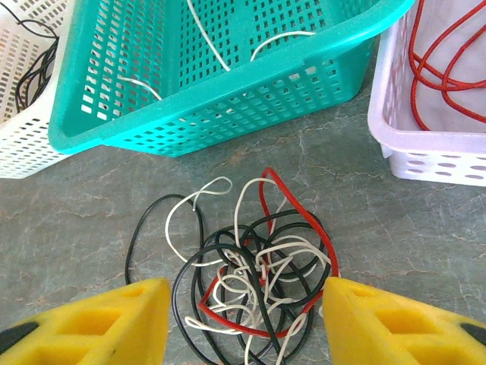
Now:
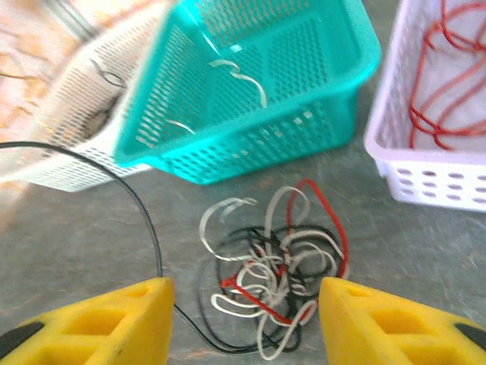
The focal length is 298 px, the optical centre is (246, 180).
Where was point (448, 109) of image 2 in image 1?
[459, 54]
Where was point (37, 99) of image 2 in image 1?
out of view
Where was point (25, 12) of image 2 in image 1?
out of view
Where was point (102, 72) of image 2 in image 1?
[21, 21]
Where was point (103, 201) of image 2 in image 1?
[49, 189]
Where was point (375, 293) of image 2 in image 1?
on the gripper
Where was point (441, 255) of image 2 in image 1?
[454, 244]
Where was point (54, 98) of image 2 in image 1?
out of view
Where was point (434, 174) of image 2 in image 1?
[459, 157]
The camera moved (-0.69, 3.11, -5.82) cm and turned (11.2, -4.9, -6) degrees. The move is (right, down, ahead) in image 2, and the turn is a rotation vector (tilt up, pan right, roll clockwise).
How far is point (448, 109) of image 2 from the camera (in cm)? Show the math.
In image 1: (459, 54)
Lens distortion: small
Without the rotation = (459, 54) rotated by (-11.2, 4.9, 6) degrees = (496, 136)
Shift in x = 496 - 448 = 48 px
Pixels from centre = 496 - 246 = 250 px
Depth = (focal length · move right - pixels from centre · move ahead) / shift = (298 · (-0.69) - 250 · (-5.82)) / 48 = (-205.62 - (-1455)) / 48 = 1249.38 / 48 = 26.0 cm
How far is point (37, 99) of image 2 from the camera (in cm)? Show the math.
In image 1: out of view, so can't triangulate
Depth ≈ 68.4 cm
